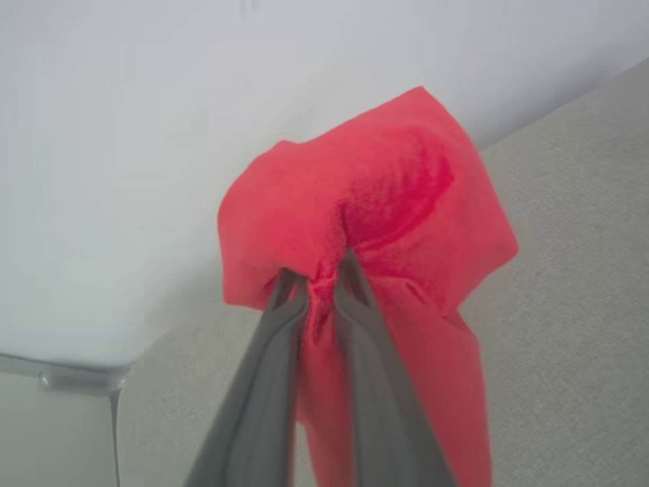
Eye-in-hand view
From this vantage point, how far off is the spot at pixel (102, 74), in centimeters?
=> Somewhere near 32.9 centimeters.
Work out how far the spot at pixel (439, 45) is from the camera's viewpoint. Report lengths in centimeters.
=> Roughly 44.8 centimeters from the viewpoint.
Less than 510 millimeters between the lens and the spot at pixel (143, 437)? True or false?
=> true
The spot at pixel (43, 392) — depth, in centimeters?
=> The camera is 62.8 centimeters from the spot at pixel (43, 392).
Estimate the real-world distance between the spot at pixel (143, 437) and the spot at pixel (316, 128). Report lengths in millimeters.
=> Just about 448 millimeters.
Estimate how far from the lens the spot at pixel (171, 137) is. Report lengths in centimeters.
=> The camera is 40.6 centimeters from the spot at pixel (171, 137).
